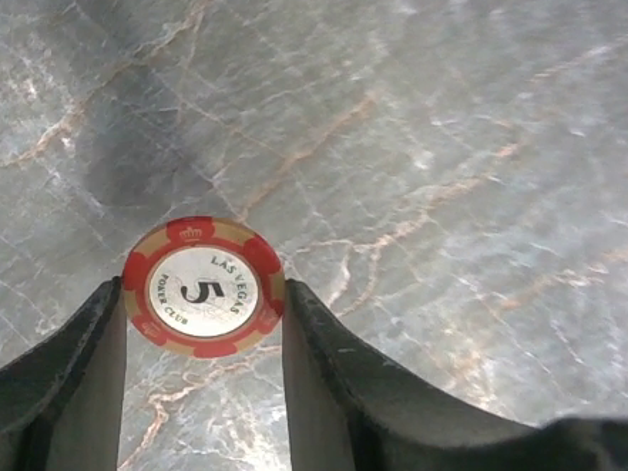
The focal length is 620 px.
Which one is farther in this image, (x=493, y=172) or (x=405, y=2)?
(x=493, y=172)

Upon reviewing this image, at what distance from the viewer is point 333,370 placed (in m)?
0.092

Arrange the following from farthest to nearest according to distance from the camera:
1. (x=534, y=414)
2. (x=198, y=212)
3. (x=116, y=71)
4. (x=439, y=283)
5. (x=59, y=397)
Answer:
(x=534, y=414)
(x=439, y=283)
(x=198, y=212)
(x=116, y=71)
(x=59, y=397)

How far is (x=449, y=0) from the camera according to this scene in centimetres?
16.4

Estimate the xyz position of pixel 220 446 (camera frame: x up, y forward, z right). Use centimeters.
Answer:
(-7.1, 20.6, -3.2)

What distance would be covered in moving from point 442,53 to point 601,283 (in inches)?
3.77

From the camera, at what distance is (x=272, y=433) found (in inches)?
8.23

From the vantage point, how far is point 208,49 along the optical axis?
0.154 metres

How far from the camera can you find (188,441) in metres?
0.203

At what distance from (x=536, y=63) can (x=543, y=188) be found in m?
0.037

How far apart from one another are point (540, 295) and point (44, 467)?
0.180 metres

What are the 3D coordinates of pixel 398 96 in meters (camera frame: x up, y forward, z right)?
(0.038, 0.171, 0.022)

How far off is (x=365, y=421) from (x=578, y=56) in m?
0.144

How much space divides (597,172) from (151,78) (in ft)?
0.434

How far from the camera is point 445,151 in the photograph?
0.181 metres

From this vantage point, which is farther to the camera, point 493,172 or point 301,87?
point 493,172

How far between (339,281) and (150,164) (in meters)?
0.067

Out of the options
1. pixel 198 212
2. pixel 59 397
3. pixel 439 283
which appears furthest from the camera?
pixel 439 283

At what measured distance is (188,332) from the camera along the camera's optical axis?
0.150 meters

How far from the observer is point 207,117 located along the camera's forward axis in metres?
0.161

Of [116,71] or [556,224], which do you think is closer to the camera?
[116,71]

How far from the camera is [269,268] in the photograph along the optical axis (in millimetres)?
144

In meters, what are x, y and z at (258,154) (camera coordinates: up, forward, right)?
(0.022, 0.168, -0.016)
